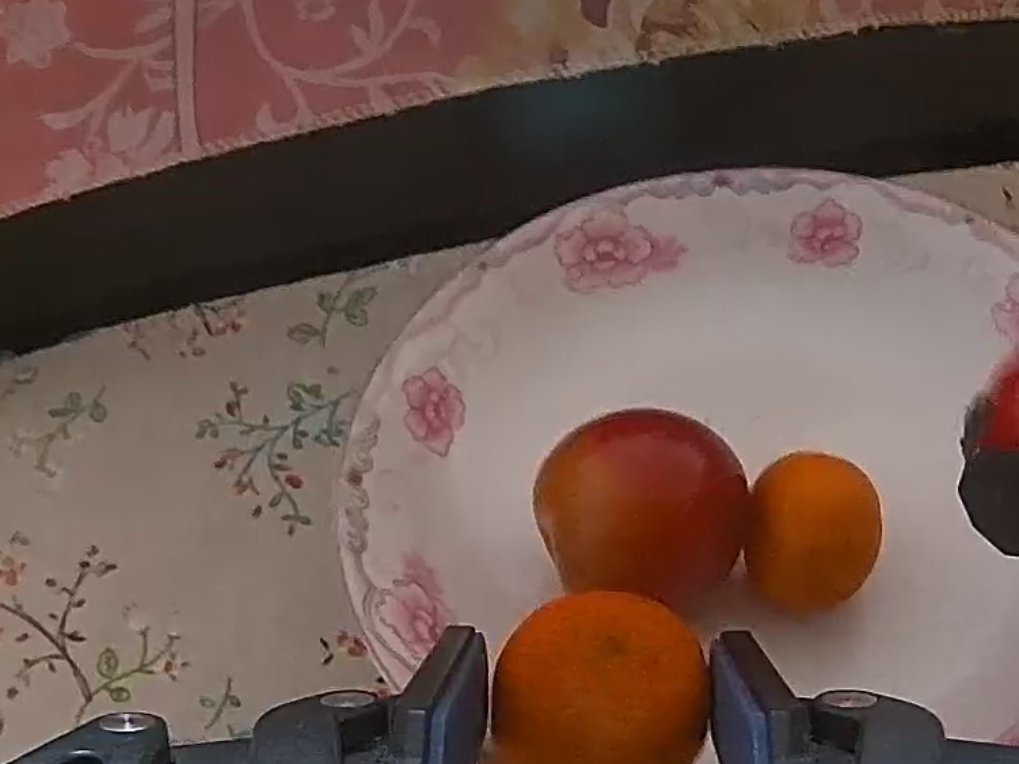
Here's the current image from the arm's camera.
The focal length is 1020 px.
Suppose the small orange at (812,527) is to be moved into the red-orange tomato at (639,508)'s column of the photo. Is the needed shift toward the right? No
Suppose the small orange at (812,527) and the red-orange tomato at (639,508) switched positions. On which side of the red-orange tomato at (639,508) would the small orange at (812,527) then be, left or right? Left
